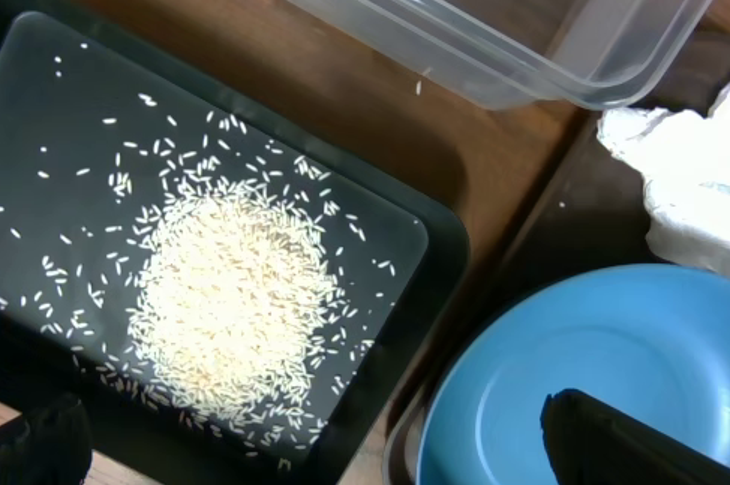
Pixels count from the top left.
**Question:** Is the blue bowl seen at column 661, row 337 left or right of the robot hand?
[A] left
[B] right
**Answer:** [B]

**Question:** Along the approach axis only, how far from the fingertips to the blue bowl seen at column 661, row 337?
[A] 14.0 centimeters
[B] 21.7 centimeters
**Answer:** [A]

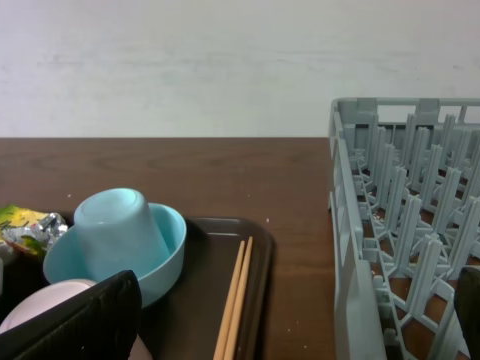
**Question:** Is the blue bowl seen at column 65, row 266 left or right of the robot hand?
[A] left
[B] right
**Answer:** [A]

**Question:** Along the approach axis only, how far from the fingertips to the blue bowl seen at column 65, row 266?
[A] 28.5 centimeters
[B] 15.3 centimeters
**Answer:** [B]

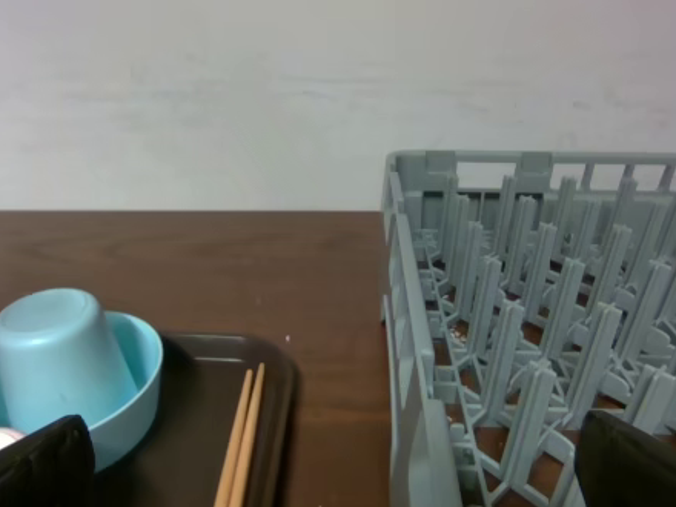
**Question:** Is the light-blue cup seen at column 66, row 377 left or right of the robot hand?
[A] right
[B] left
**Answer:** [B]

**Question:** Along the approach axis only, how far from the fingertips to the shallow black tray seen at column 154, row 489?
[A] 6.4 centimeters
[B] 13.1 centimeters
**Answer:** [B]

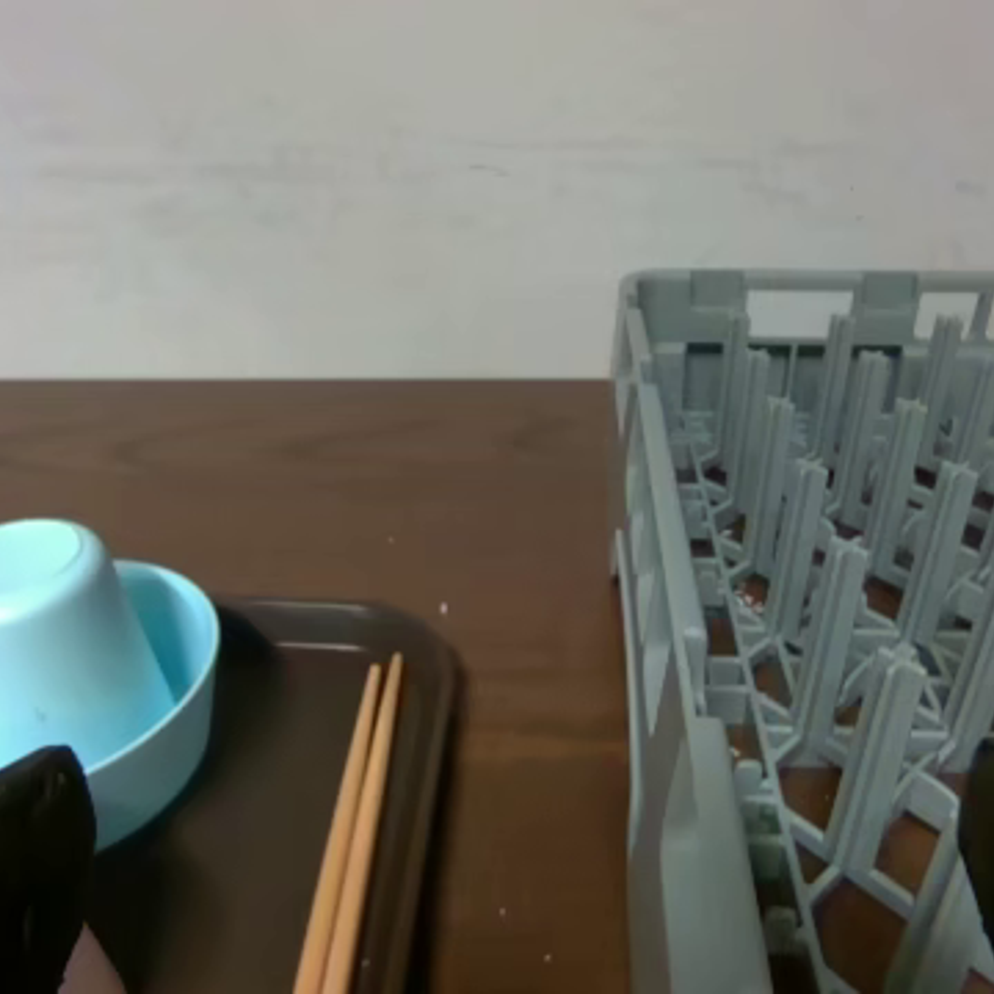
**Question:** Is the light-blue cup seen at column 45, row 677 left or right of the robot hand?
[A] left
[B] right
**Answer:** [A]

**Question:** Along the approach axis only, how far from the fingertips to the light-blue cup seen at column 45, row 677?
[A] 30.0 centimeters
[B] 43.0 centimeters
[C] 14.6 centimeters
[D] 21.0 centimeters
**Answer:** [C]

